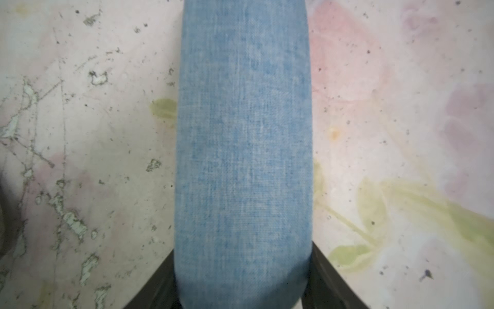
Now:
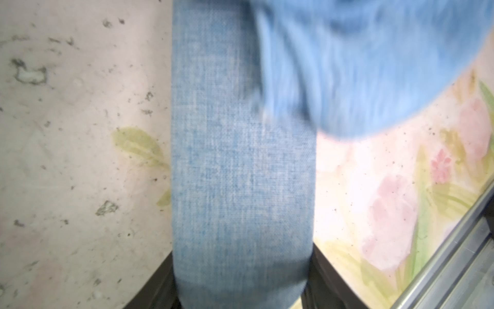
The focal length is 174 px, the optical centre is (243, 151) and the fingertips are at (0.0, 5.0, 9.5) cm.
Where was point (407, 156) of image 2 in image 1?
[485, 57]
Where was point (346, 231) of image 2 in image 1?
[410, 167]
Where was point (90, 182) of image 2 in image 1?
[140, 146]
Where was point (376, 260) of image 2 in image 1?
[474, 203]
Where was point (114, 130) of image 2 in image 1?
[150, 103]
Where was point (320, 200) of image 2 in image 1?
[360, 133]
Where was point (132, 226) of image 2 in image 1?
[173, 178]
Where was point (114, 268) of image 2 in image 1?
[164, 216]
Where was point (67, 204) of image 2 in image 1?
[127, 165]
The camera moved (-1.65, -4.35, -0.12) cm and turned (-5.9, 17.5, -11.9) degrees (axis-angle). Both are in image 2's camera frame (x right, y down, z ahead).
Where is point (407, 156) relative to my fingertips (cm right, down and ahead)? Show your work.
In image 1: (485, 57)
Lens distortion: small, but non-square pixels can throw off triangulation
Estimated depth ≈ 14.6 cm
Right of the camera = (x - centre x) × depth / focal length = (407 - 243) × 14.6 / 174 = 13.8 cm
Down from the camera = (y - centre y) × depth / focal length = (156 - 151) × 14.6 / 174 = 0.4 cm
From the fingertips = (right, down, depth) - fingertips = (13.8, 0.4, 14.6) - (0.0, 5.0, 9.5) = (13.8, -4.6, 5.1) cm
Between the fingers? no
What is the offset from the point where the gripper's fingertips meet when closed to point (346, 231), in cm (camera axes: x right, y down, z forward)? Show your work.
In image 1: (410, 167)
Lens distortion: small
Without the rotation = (410, 167) rotated by (5.9, -17.5, 11.9) degrees = (325, 170)
Disparity in y = 170 - 231 = -61 px
Pixels from centre = 170 - 151 = 19 px
Depth = (focal length × move down - pixels from centre × move ahead) / disparity = (174 × (-4.35) - 19 × (-0.12)) / (-61) = (-756.9 - (-2.28)) / (-61) = -754.62 / (-61) = 12.4 cm
Right of the camera ≈ 7.4 cm
Down from the camera ≈ 5.4 cm
From the fingertips = (right, down, depth) - fingertips = (7.4, 5.4, 12.4) - (0.0, 5.0, 9.5) = (7.4, 0.4, 2.9) cm
Between the fingers? no
